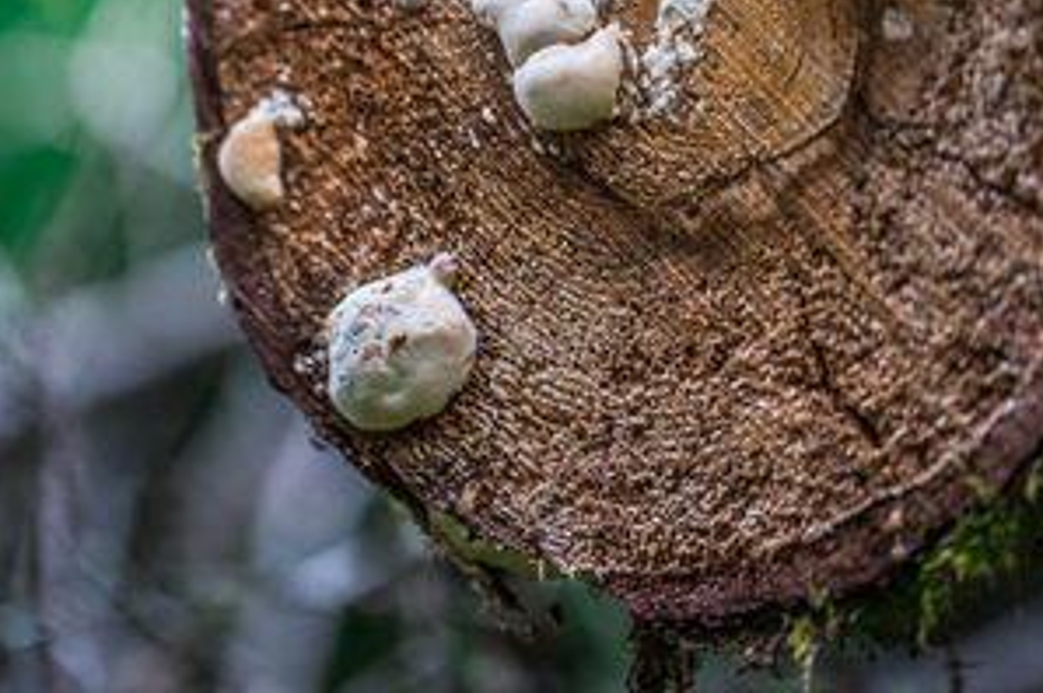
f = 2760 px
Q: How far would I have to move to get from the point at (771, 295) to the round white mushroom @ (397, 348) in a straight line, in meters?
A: 0.093 meters
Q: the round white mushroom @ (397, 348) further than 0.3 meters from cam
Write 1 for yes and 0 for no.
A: 1
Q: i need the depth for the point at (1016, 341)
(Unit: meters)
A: 0.612 meters
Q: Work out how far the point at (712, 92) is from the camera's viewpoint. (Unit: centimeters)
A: 65.5 centimeters
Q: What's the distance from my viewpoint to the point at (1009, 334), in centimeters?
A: 61.3 centimeters
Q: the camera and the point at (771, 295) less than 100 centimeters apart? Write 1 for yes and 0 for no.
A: 1
